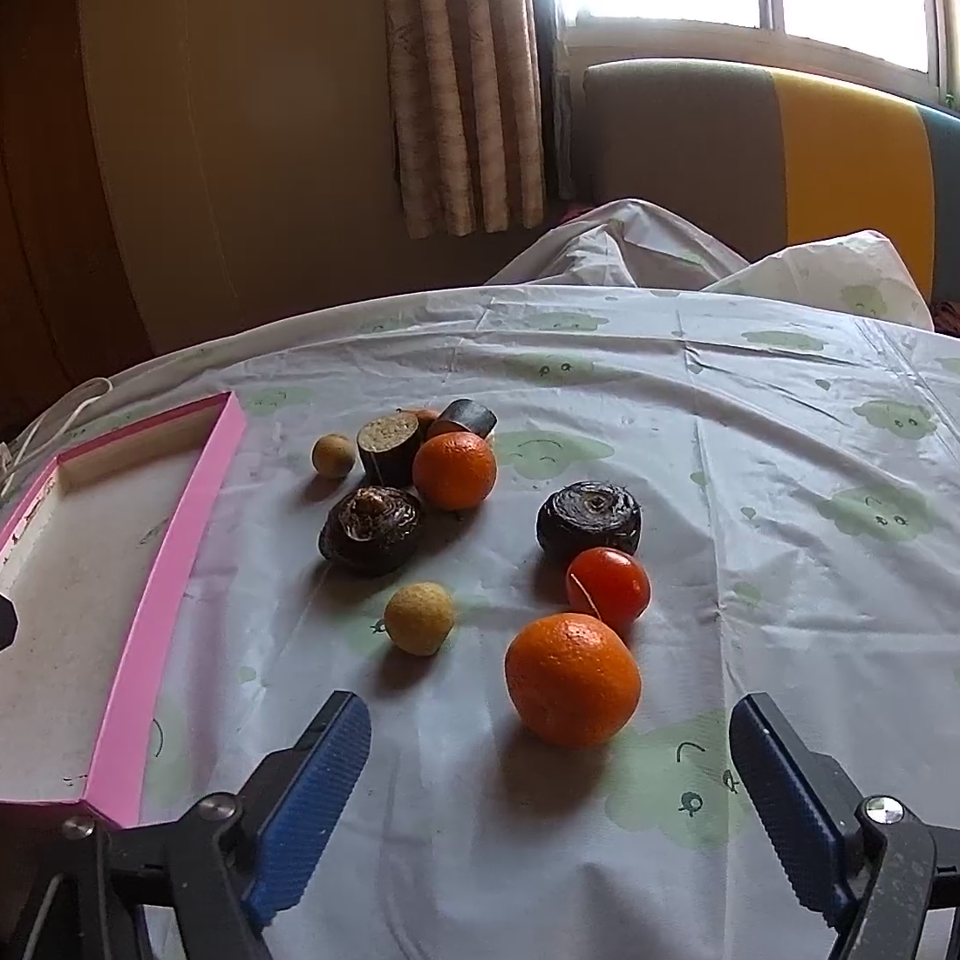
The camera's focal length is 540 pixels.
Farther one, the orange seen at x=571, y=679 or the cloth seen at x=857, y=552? the cloth
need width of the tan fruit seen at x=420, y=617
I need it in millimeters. 28 millimeters
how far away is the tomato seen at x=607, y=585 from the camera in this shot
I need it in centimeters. 18.6 centimeters
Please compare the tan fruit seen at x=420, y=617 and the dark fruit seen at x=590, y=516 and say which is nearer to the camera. the tan fruit
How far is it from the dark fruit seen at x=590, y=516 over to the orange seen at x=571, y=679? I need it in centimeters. 8.5 centimeters
